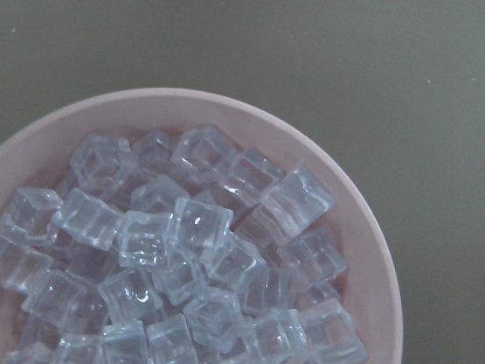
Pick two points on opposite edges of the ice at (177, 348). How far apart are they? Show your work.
Physical size ≈ 2.0 cm
Edges: (153, 356), (192, 344)
Size in pixels = √((192 - 153)² + (356 - 344)²) = 41 px
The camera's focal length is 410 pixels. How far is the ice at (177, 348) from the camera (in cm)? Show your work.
Distance from the camera = focal length · physical size / size in pixels = 410 · 2.0 / 41 = 20.0 cm
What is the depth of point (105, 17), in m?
0.277
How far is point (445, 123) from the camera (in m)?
0.282
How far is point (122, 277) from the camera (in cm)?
20.4
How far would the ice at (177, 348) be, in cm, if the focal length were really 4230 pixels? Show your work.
Distance from the camera = focal length · physical size / size in pixels = 4230 · 2.0 / 41 = 206.3 cm
